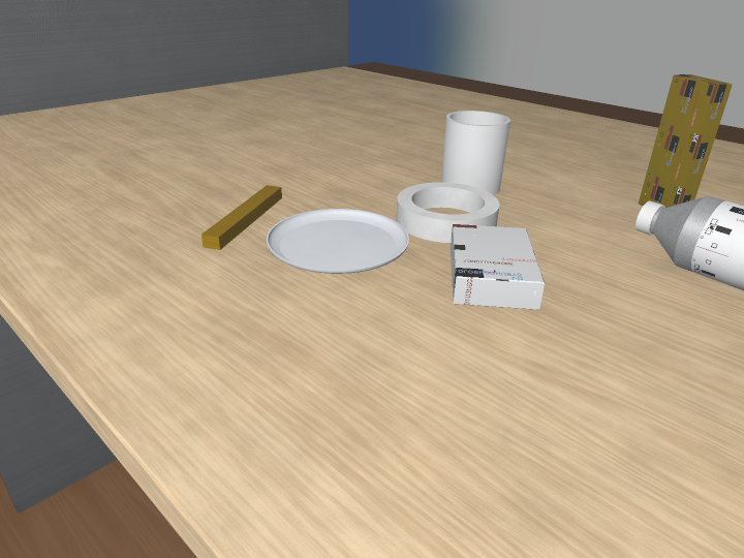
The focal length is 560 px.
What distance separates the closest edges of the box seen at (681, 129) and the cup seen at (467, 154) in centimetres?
16 cm
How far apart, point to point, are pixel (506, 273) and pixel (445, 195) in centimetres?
20 cm
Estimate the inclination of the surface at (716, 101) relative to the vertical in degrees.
0°
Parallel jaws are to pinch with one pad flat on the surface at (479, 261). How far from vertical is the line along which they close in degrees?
0°
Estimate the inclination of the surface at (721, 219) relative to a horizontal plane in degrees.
38°
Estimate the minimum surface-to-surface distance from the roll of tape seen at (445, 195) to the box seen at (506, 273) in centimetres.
1 cm
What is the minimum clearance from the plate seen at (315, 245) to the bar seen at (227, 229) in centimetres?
3 cm
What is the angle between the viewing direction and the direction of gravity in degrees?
60°
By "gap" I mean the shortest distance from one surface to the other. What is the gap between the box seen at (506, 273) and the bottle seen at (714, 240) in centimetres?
10 cm
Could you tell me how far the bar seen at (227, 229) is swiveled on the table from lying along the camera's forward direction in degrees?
16°
